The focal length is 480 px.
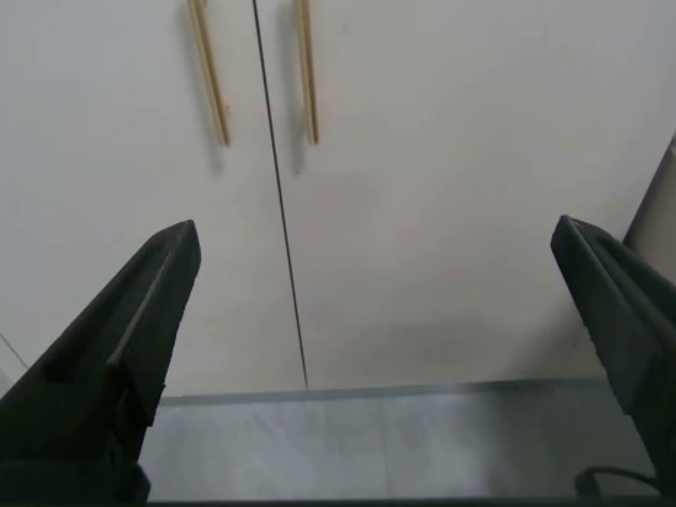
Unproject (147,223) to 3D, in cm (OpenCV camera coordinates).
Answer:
(-19.9, -3.1, 50.2)

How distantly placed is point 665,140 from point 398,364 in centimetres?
44.0

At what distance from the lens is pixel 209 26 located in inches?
14.82

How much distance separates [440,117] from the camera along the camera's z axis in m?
0.444

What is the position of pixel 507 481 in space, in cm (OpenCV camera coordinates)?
(27.1, 36.4, 75.4)

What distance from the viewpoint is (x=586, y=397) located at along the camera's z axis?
2.771 ft

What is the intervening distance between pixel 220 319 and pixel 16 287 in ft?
0.763

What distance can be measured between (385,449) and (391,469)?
34 millimetres

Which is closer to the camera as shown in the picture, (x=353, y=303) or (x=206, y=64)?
(x=206, y=64)

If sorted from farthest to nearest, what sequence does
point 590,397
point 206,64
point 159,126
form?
point 590,397
point 159,126
point 206,64

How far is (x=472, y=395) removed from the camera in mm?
856

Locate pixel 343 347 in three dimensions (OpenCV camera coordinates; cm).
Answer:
(0.7, 13.2, 67.4)

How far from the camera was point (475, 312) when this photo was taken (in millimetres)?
641

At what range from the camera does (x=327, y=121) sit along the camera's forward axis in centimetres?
44.0

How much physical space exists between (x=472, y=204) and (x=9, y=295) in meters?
0.540

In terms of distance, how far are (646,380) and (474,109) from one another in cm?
39.4

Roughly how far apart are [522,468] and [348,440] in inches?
11.24

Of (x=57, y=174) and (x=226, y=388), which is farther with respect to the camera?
(x=226, y=388)

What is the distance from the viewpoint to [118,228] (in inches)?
19.84

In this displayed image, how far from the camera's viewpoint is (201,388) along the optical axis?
719 millimetres

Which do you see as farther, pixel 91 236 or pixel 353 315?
pixel 353 315

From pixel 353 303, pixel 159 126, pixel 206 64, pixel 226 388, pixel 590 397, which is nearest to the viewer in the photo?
pixel 206 64

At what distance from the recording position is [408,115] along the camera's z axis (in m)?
0.441
